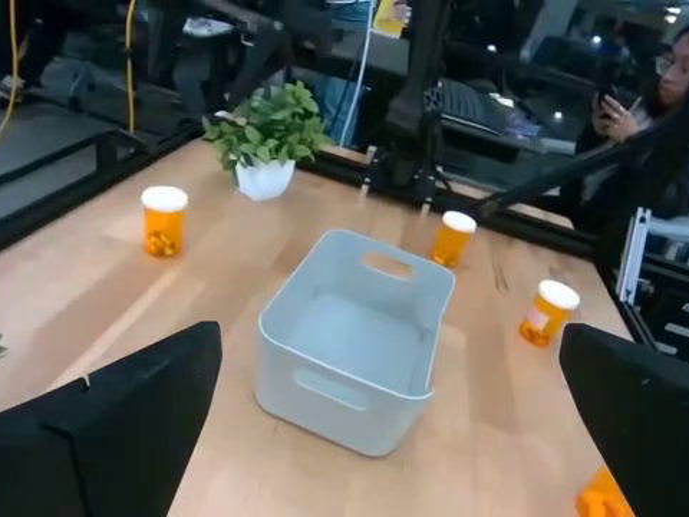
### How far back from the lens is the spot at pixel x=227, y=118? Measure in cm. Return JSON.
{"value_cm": 61.7}

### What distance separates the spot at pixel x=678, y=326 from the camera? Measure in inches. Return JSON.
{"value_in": 31.0}

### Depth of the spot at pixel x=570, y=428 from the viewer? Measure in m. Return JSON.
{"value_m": 0.449}

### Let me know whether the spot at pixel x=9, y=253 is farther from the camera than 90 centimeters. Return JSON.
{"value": false}

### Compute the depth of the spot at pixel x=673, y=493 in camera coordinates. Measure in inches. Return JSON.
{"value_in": 2.9}

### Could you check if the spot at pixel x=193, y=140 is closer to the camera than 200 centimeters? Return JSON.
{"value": true}

